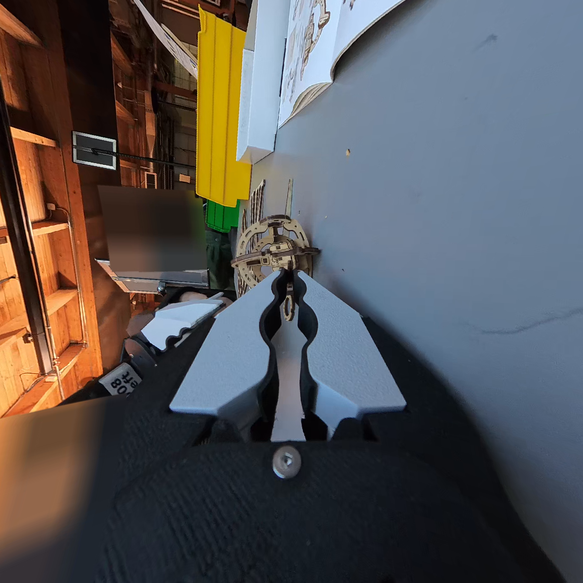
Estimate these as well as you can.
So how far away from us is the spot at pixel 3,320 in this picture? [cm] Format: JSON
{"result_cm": 338}
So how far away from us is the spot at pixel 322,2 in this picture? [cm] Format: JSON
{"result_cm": 15}
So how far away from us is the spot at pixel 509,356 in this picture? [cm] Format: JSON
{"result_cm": 6}
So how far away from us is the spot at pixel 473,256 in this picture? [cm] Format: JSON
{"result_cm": 7}
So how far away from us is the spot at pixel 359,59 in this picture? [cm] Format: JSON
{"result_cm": 13}
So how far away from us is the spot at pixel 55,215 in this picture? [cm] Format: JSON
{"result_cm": 412}
